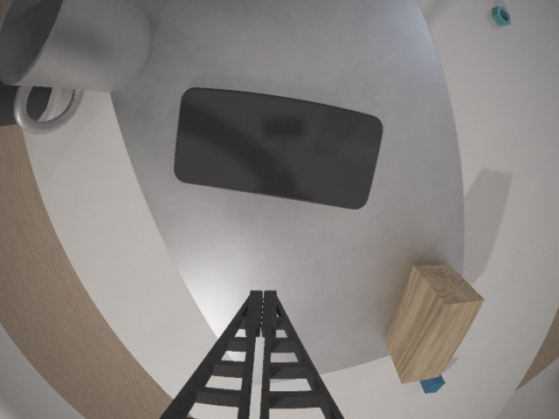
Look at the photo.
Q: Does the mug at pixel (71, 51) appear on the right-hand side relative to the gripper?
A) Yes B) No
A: B
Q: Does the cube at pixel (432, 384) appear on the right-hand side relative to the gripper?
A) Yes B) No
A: A
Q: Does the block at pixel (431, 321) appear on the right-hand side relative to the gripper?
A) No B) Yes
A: B
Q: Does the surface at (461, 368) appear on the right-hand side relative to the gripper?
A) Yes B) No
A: A
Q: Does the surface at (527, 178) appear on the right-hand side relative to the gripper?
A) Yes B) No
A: A
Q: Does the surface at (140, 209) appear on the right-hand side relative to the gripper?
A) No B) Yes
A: A
